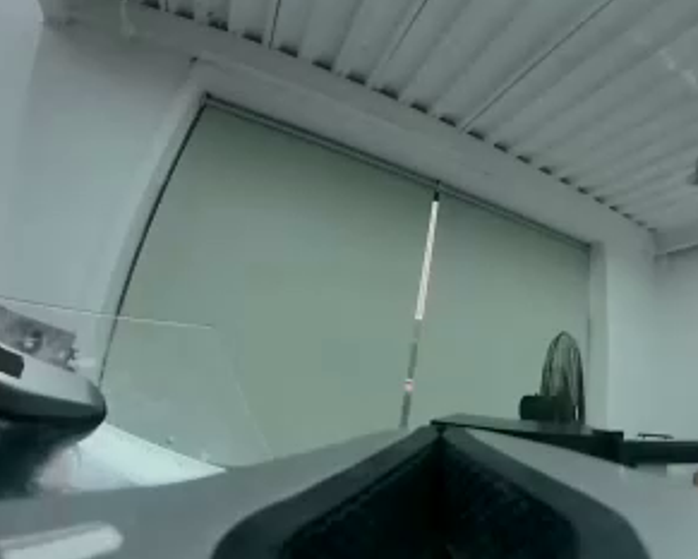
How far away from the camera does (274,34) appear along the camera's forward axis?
6.416ft

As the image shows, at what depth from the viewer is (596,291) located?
268.7 centimetres

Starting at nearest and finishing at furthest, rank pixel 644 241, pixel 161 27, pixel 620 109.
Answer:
1. pixel 620 109
2. pixel 161 27
3. pixel 644 241

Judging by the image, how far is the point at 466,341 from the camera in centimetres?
238.4

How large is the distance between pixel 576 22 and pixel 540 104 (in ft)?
2.074

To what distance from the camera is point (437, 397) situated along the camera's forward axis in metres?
2.276

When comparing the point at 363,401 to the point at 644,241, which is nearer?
the point at 363,401

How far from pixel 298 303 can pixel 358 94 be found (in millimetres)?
1350

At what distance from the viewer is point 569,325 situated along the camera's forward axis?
264.1 cm

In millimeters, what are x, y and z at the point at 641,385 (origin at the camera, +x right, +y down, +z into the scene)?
(2536, 1014, 2502)

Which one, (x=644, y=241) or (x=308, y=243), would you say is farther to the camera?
(x=644, y=241)

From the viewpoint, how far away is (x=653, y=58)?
1.250 metres

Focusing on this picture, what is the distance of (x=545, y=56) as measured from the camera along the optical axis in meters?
1.537

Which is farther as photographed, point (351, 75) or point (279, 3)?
point (351, 75)

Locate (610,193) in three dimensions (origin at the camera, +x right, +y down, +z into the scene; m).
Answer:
(2.178, -0.727, 2.479)

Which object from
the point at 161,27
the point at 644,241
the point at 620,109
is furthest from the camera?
the point at 644,241

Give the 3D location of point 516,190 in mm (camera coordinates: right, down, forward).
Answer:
(1227, -662, 2429)

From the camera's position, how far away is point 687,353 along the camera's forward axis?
2.369 m

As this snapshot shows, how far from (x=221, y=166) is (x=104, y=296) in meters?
0.981

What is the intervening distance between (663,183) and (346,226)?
2.520 metres

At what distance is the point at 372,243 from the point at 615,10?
1896 millimetres

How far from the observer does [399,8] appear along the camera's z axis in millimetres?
1568

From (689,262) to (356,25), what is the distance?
11.603 ft
